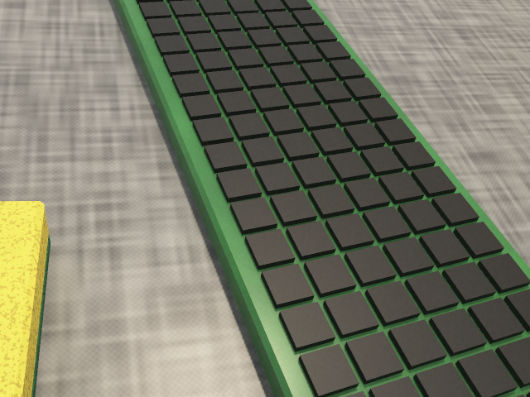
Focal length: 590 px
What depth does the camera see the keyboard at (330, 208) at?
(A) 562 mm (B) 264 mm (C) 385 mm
(B) 264 mm

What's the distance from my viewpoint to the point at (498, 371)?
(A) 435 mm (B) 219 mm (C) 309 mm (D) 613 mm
(B) 219 mm

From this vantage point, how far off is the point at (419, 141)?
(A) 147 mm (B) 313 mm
(B) 313 mm

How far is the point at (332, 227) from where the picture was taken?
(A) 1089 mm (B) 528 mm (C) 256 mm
(C) 256 mm

